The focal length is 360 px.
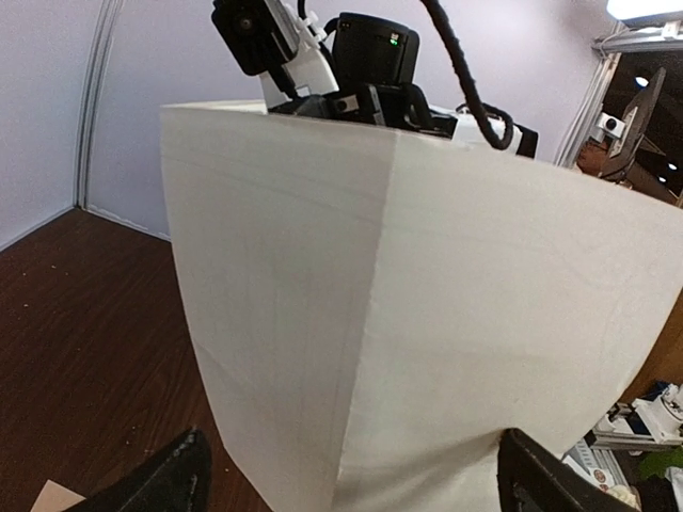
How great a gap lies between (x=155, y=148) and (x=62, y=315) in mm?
411

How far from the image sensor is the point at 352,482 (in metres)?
0.091

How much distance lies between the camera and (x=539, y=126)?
24.66 inches

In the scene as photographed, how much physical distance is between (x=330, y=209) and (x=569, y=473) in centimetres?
7.9

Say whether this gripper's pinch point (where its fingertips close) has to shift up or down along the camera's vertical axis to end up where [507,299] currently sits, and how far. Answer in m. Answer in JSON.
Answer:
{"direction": "up", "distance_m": 0.046}

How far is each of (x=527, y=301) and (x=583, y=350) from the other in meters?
0.031

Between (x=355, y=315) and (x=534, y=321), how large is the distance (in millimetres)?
43

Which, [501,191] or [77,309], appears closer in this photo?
[501,191]

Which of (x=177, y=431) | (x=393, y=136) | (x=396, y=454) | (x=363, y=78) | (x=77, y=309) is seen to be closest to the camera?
(x=393, y=136)

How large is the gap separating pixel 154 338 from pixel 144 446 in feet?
0.592

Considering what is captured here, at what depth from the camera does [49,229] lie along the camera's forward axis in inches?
21.93

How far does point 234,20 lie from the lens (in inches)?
6.25

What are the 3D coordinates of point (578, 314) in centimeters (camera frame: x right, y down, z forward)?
(5.8, 1.2, 7.9)

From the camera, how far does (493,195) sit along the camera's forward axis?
0.205 feet

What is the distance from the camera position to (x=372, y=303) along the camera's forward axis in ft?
0.217

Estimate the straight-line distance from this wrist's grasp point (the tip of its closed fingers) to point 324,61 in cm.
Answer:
20.6

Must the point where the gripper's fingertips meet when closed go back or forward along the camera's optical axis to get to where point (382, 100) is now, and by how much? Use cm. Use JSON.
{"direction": "forward", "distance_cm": 19.0}

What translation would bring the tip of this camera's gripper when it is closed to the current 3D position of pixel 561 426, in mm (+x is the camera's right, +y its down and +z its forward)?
(68, -1, 3)

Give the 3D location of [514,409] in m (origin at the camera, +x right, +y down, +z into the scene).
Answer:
(0.045, 0.039, 0.087)

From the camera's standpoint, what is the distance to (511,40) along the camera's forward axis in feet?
1.819

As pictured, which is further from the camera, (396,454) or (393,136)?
(396,454)

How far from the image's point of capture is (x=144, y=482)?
60mm

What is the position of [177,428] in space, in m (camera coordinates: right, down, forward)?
(-0.207, 0.192, 0.365)

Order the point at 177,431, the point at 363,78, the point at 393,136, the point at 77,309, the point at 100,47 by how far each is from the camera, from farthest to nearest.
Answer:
the point at 100,47 → the point at 77,309 → the point at 177,431 → the point at 363,78 → the point at 393,136

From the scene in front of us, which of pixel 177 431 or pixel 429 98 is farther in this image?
pixel 429 98

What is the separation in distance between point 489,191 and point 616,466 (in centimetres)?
81.5

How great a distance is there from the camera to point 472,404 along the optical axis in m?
0.083
